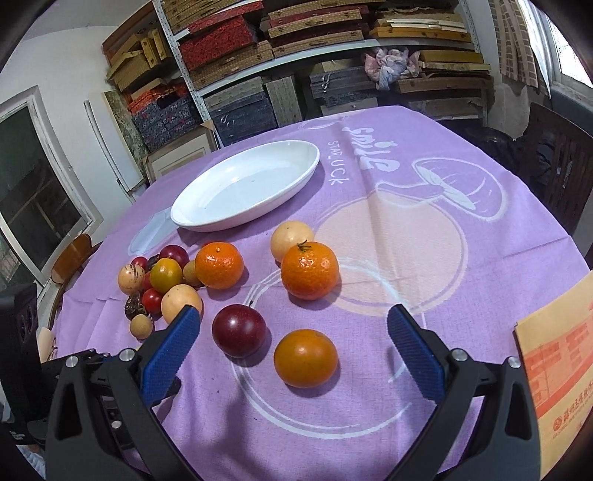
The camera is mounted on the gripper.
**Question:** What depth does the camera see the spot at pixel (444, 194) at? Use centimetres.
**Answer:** 22.2 cm.

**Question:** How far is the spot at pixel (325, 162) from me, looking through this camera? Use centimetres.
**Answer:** 36.4 cm.

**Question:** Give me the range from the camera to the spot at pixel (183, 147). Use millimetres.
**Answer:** 1308 mm.

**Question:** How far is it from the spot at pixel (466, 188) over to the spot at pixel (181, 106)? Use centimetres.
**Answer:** 168.6 cm.

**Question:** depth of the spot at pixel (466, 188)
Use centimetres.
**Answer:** 21.8 cm.

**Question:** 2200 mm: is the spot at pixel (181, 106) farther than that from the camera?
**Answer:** No.

